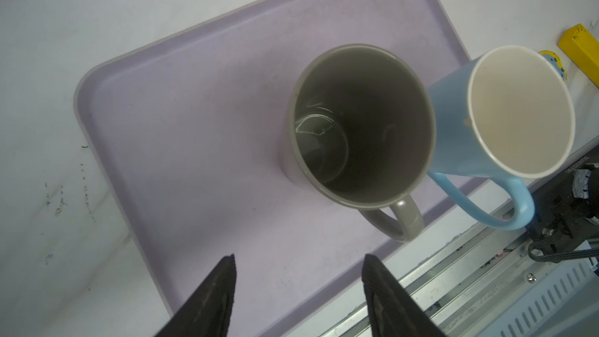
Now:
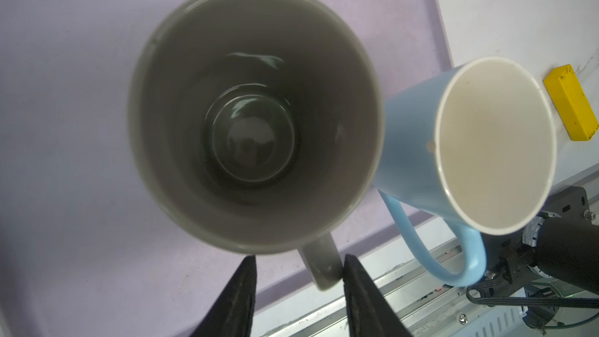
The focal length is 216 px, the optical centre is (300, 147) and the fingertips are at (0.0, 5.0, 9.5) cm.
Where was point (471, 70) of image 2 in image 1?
[487, 59]
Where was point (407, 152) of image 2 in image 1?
[448, 131]
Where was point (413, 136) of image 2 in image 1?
[451, 118]
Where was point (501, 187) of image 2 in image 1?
[533, 143]
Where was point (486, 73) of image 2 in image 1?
[499, 59]
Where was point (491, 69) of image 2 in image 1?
[503, 55]
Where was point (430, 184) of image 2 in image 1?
[473, 152]
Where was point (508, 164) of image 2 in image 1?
[536, 124]
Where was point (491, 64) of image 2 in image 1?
[502, 52]
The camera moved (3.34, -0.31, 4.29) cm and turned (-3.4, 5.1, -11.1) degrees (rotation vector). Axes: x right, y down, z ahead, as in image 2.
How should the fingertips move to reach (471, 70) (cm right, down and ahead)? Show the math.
In image 1: (487, 59)
Lens distortion: small, but non-square pixels can throw off triangulation
Depth ≈ 10.8 cm
Right of the camera ≈ 8.6 cm
Down from the camera ≈ -3.6 cm
From the fingertips = (right, down, depth) - fingertips = (8.6, -3.6, 10.8) - (0.0, 5.0, 9.5) = (8.6, -8.6, 1.3) cm
Between the fingers? no
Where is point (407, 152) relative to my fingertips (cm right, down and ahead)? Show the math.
In image 1: (448, 131)
Lens distortion: small
Corrected for the turn = (448, 131) rotated by (3.4, -5.1, 11.1) degrees = (423, 145)
Shift in x = 423 - 407 = 16 px
Pixels from centre = 423 - 300 = 123 px
Depth = (focal length · move right - pixels from centre · move ahead) / shift = (216 · 3.34 - 123 · 4.29) / 16 = (721.44 - 527.67) / 16 = 193.77 / 16 = 12.1 cm
Right of the camera = (x - centre x) · depth / focal length = (407 - 300) · 12.1 / 216 = 6.0 cm
Down from the camera = (y - centre y) · depth / focal length = (152 - 147) · 12.1 / 216 = 0.3 cm
From the fingertips = (right, down, depth) - fingertips = (6.0, 0.3, 12.1) - (0.0, 5.0, 9.5) = (6.0, -4.7, 2.6) cm
Between the fingers? no
